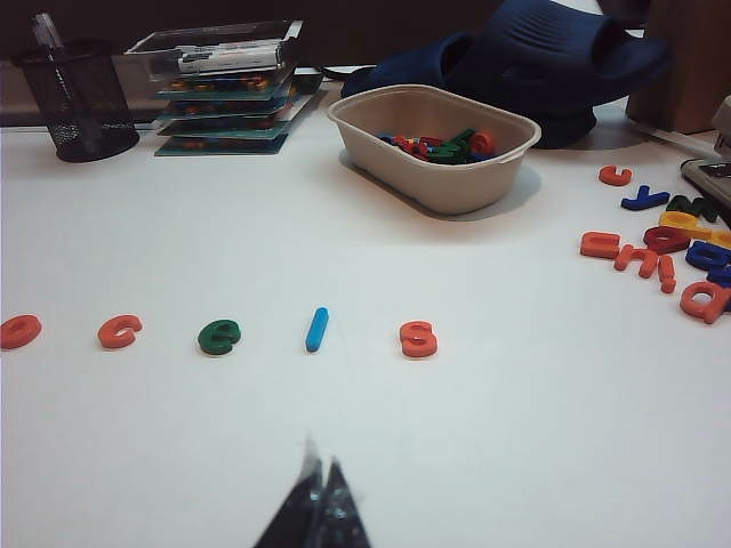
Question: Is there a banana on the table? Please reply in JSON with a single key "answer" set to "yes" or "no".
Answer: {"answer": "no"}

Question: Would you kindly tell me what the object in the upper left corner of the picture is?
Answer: A black mesh pen holder

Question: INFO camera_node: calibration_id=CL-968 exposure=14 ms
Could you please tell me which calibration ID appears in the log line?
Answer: The calibration ID in the log line is CL-968.

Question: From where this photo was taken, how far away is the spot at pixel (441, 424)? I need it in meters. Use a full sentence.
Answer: The range from the camera to the spot at pixel (441, 424) is 0.246 meters.

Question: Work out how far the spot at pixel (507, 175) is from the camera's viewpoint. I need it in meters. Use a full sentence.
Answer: The spot at pixel (507, 175) appears at a camera distance of 0.380 meters.

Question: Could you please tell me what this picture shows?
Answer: A white tabletop with colourful plastic letters laid out in a row and in a group on the right, a beige bowl holding more of them, and various items along the back, seen above a dark gripper.

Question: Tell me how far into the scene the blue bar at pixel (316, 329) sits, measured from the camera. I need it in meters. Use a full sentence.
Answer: From where the picture was taken, the blue bar at pixel (316, 329) is about 0.298 meters away.

